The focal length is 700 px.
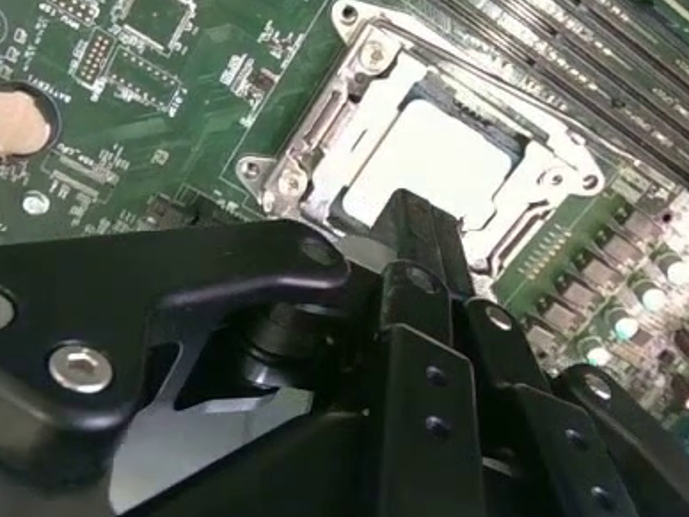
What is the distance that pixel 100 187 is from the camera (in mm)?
228

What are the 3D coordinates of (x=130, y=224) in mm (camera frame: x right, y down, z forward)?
(-70, -11, 234)

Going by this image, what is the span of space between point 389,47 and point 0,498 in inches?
6.59

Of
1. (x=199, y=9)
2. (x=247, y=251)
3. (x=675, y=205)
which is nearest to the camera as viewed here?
(x=247, y=251)

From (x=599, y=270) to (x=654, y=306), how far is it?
0.083ft

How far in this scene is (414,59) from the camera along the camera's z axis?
0.672ft

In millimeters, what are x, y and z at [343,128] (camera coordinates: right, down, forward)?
(0, -39, 214)

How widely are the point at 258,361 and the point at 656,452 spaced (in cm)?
6.2

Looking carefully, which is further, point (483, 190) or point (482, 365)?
point (483, 190)

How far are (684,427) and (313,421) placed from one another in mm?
243

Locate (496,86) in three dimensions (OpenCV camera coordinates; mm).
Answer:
(46, -53, 214)

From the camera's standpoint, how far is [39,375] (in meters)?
0.068

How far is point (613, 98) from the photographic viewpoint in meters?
0.215

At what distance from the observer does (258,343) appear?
10.7 centimetres

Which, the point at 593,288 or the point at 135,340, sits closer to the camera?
the point at 135,340

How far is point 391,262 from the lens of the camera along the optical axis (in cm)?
12.4

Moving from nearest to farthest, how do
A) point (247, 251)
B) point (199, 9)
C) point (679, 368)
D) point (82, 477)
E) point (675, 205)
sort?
point (82, 477)
point (247, 251)
point (199, 9)
point (675, 205)
point (679, 368)

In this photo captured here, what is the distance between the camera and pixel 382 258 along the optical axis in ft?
0.440

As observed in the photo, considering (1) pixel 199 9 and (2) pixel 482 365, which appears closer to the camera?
(2) pixel 482 365

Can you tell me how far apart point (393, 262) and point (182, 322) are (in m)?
0.046

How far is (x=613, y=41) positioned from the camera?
0.679 feet

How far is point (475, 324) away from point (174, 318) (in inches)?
2.12

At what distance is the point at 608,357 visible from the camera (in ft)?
0.833
